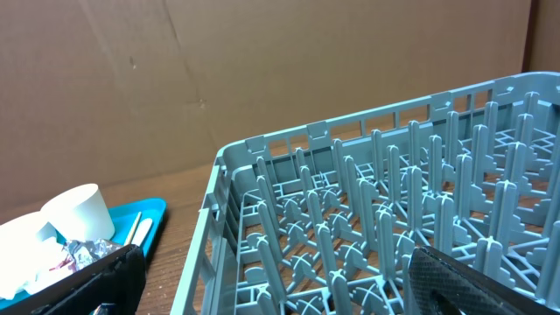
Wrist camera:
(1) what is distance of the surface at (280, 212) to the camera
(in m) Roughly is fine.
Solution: Approx. 0.40 m.
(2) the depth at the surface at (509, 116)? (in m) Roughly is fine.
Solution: Approx. 0.41 m.
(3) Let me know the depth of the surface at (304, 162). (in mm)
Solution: Approx. 436 mm.
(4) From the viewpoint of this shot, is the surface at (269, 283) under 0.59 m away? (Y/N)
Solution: Y.
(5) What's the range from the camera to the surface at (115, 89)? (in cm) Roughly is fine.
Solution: Approx. 57 cm.
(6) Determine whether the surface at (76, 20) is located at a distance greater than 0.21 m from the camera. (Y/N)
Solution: Y.
